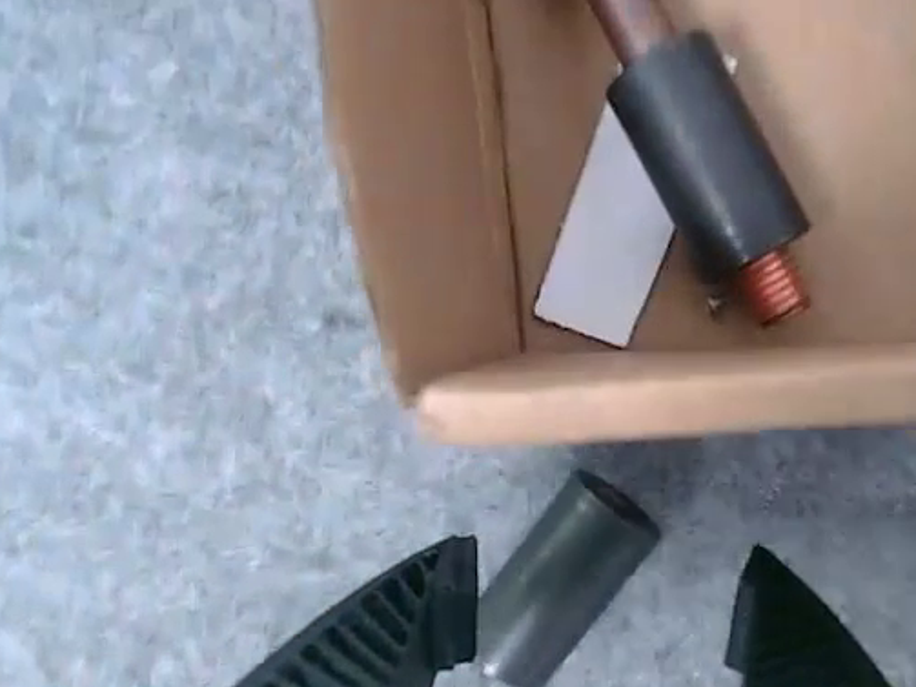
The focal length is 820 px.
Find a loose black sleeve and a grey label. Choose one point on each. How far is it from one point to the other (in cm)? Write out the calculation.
Loose black sleeve: at (565, 556), depth ~ 13.2 cm
Grey label: at (607, 239), depth ~ 14.0 cm
Gap across the image ~ 5.3 cm
Depth gap = 14.0 - 13.2 = 0.8 cm
Distance = sqrt(gap across the image**2 + depth gap**2) = sqrt(5.3**2 + 0.8**2) = 5.4 cm
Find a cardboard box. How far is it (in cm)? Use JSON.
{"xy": [763, 389], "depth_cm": 7.5}
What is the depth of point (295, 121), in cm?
14.8
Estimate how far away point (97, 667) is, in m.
0.162
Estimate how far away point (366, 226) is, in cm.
8.4
